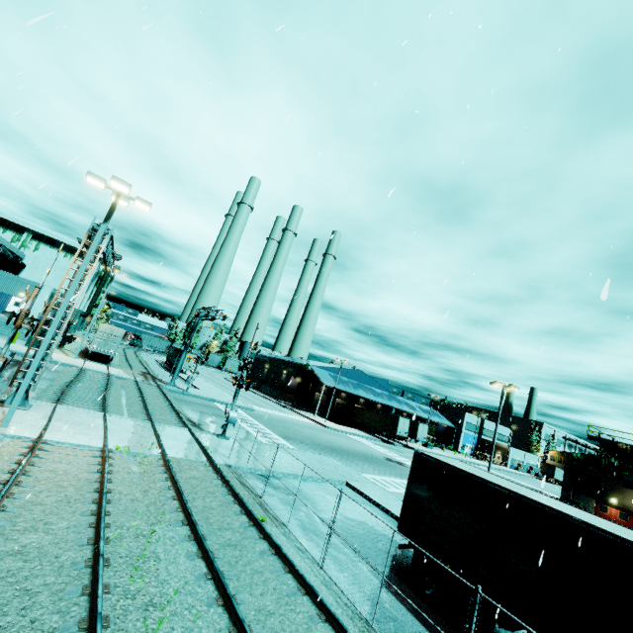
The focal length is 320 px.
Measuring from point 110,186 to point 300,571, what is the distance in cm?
1513

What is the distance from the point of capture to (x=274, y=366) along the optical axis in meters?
68.9

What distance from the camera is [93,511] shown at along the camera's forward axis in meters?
7.86

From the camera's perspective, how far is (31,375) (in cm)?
1162

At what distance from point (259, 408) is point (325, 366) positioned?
20680mm

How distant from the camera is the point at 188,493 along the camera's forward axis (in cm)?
1066

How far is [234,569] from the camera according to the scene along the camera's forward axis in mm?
7527

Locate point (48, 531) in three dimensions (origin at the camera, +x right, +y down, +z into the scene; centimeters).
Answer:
(-576, 463, 681)

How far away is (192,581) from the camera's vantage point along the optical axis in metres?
6.75

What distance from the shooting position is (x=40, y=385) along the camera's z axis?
19234 mm

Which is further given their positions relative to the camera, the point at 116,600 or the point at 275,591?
the point at 275,591

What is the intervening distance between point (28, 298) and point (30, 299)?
0.27ft

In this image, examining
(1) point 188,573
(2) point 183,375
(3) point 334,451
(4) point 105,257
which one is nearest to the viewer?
(1) point 188,573

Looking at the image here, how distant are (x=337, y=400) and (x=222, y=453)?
46786 millimetres

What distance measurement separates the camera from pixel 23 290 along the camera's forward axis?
40.3 metres

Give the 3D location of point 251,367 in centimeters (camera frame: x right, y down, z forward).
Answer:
(-1600, 1258, 7819)

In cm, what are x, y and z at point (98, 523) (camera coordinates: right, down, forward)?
(-514, 488, 746)

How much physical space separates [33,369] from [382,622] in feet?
45.2

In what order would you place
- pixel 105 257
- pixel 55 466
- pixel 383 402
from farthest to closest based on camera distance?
pixel 383 402
pixel 105 257
pixel 55 466

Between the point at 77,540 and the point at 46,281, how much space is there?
63520mm

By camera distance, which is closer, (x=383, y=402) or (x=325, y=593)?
(x=325, y=593)

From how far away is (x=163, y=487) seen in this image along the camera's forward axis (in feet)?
34.7
